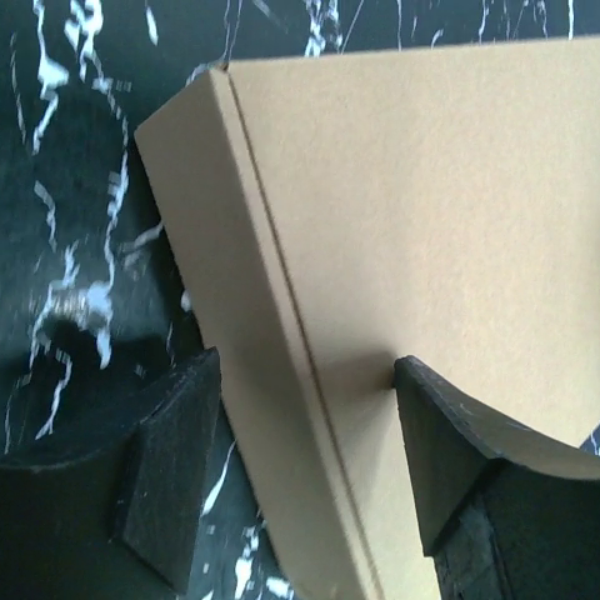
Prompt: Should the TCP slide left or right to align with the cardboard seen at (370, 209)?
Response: Right

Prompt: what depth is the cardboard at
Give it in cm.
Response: Roughly 14.4 centimeters

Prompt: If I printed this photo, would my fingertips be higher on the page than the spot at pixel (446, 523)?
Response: Yes

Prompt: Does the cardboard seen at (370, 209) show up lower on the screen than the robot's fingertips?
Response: No

